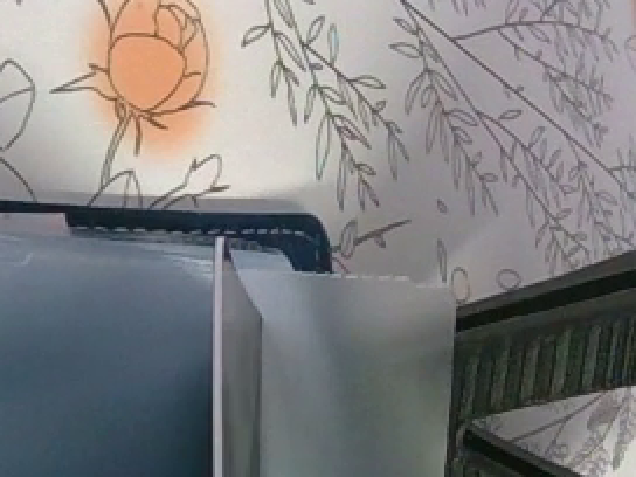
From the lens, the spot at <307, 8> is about 15.4 cm away.
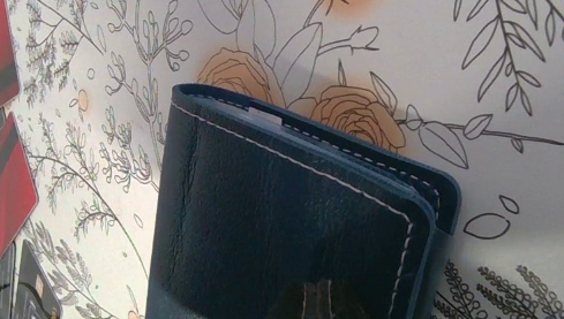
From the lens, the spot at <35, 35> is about 23.5 cm away.
